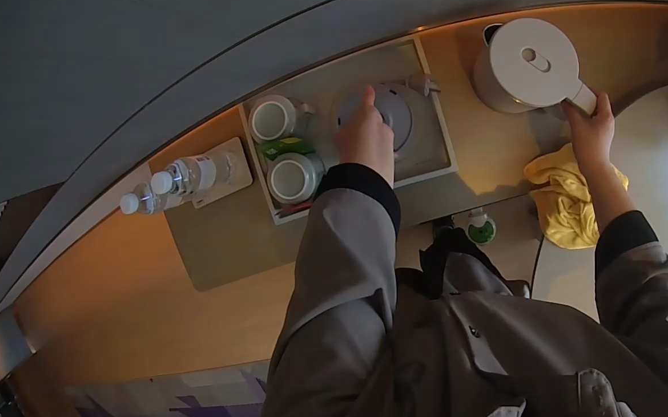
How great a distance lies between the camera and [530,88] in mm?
389

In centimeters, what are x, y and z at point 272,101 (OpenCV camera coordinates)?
(-10.9, -18.0, 56.7)

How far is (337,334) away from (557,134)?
53.6 centimetres

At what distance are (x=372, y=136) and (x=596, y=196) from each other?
30.4 cm

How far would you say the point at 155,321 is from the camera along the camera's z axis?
1.78 metres

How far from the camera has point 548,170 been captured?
0.52 m

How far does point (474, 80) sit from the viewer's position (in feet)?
1.75

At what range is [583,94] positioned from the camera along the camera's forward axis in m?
0.37

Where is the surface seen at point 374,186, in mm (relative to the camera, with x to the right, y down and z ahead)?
(44, -25, 384)

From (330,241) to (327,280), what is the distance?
0.125 ft

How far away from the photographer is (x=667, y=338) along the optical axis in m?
0.18

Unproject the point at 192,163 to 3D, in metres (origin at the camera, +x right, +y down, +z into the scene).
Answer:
(-0.230, -0.077, 0.532)

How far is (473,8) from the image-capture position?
412 millimetres

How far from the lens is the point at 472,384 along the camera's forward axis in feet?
0.62

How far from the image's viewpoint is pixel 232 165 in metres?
0.65
